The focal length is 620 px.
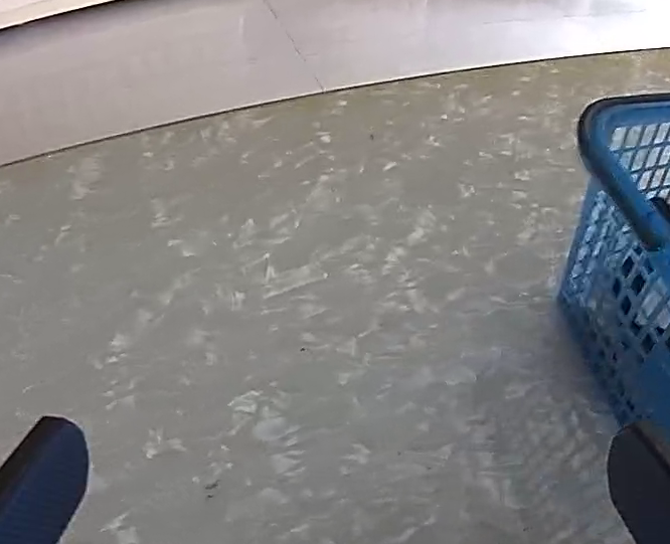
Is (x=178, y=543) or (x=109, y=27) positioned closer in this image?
(x=178, y=543)

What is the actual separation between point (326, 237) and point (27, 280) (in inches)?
7.64

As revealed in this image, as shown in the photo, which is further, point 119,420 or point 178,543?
point 119,420

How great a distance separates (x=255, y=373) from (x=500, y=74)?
1.163ft

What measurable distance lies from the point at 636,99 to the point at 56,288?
0.35m

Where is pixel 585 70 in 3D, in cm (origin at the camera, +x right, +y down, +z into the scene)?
(24.0, -19.0, 53.2)

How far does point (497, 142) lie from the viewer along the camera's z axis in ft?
1.50

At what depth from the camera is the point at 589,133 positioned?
0.26 m

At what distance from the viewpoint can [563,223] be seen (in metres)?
0.41

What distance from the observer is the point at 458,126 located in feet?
1.54

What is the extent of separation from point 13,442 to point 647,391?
33.0 cm

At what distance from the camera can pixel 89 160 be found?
429 millimetres

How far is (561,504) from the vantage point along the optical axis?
283 mm

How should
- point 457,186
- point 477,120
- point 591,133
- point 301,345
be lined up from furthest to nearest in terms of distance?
point 477,120 > point 457,186 > point 301,345 > point 591,133

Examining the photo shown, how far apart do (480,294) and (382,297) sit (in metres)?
0.06

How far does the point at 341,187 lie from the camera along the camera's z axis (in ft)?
1.37

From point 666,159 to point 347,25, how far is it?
3.943ft

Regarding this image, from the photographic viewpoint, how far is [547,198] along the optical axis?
42.1cm

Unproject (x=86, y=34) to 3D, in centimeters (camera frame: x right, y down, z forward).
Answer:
(-60.2, -56.5, 131.9)

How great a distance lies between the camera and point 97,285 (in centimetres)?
35.8

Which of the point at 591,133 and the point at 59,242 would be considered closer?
the point at 591,133

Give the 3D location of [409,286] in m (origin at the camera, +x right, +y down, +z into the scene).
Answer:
(0.045, 0.009, 0.369)

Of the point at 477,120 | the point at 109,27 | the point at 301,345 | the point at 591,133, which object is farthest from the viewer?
the point at 109,27
